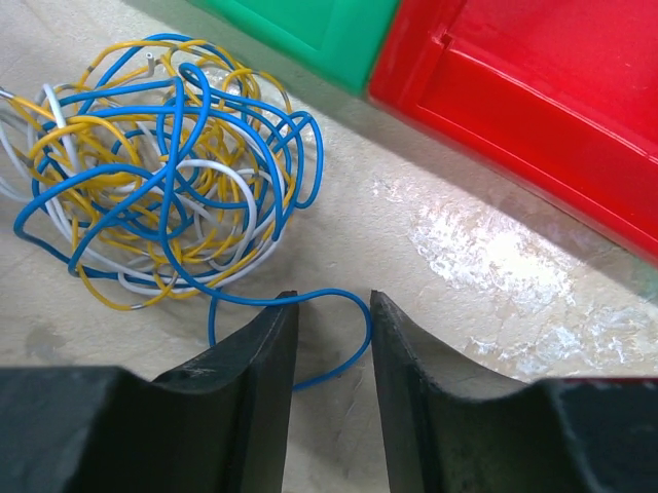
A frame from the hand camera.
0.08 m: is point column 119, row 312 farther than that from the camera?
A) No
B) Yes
B)
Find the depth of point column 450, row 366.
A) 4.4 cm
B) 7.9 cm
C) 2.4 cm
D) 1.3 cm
B)
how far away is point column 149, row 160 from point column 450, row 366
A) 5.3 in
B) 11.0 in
A)
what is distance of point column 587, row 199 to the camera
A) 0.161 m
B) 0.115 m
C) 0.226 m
B)
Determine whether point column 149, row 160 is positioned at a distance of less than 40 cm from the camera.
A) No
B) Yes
B)
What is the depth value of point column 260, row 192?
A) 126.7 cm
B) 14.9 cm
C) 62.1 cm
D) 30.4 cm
B)
